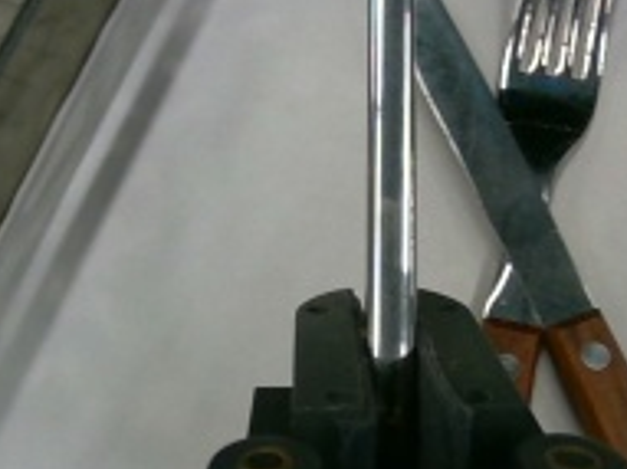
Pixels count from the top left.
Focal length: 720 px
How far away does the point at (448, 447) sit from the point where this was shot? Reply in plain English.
The depth at the point at (448, 447) is 75 millimetres.
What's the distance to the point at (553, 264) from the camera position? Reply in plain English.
The depth at the point at (553, 264) is 160 millimetres.
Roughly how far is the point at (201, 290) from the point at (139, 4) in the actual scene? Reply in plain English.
The distance separating the point at (201, 290) and the point at (139, 4) is roughly 84 millimetres.
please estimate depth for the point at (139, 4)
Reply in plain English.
The estimated depth of the point at (139, 4) from the camera is 202 millimetres.
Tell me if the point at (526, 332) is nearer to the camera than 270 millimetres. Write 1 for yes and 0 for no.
1
